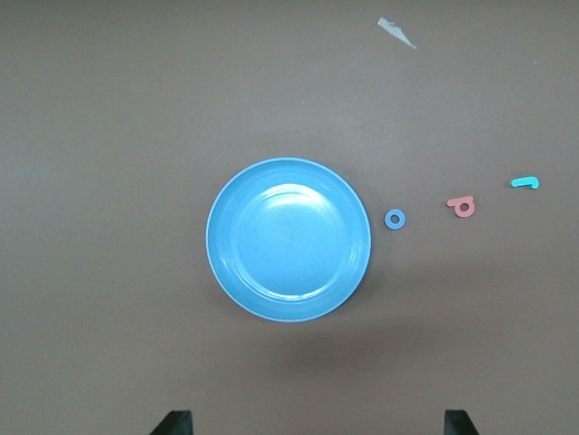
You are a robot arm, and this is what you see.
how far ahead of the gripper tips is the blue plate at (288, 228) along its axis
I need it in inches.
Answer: 14.6
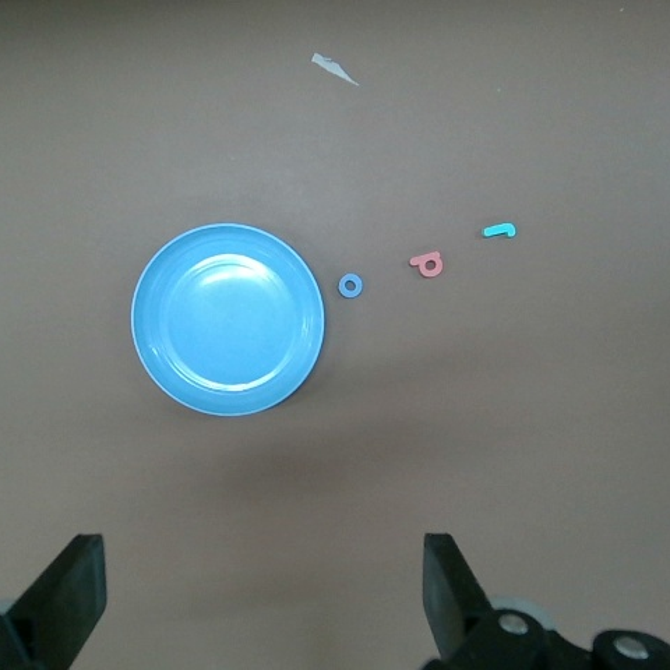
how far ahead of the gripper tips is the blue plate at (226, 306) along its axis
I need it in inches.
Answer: 16.3
